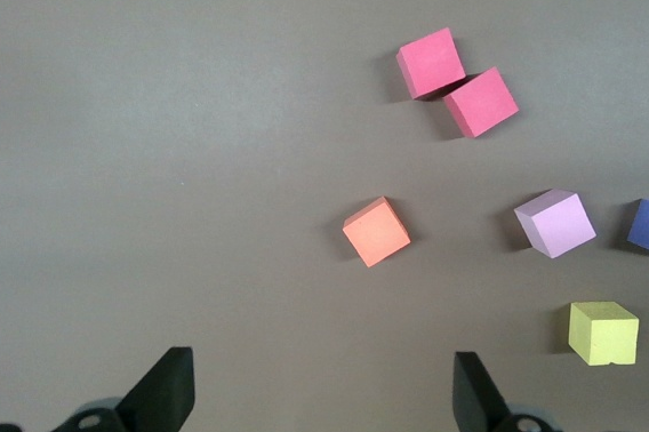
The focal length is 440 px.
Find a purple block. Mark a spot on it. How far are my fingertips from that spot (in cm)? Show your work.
Where the fingertips would meet: at (324, 374), depth ~ 16.4 cm
Purple block: at (555, 222), depth ~ 53.2 cm
Forward = object depth - fingertip depth = 53.2 - 16.4 = 36.8 cm
Right of the fingertips ~ 25.6 cm
Down from the fingertips ~ -4.4 cm
Straight-line distance = sqrt(forward**2 + right**2 + down**2) = sqrt(36.8**2 + 25.6**2 + (-4.4)**2) = 45.0 cm
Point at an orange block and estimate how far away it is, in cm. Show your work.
Position in the image: (375, 230)
Edges: (362, 210), (389, 254)
Span in pixels = sqrt((389 - 362)**2 + (254 - 210)**2) = 52 px
True span ~ 6.3 cm
Depth = focal length * true span / span in pixels = 440 * 6.3 / 52 = 53.3 cm
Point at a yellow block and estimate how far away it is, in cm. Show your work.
Position in the image: (603, 330)
Edges: (603, 302), (603, 364)
Span in pixels = 364 - 302 = 62 px
True span ~ 8.2 cm
Depth = focal length * true span / span in pixels = 440 * 8.2 / 62 = 58.2 cm
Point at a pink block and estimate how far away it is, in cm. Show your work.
Position in the image: (431, 65)
Edges: (403, 74), (456, 53)
Span in pixels = sqrt((456 - 403)**2 + (74 - 53)**2) = 57 px
True span ~ 6.5 cm
Depth = focal length * true span / span in pixels = 440 * 6.5 / 57 = 50.2 cm
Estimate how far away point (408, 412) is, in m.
0.65
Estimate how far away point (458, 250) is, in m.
0.61
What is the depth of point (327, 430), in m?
0.66
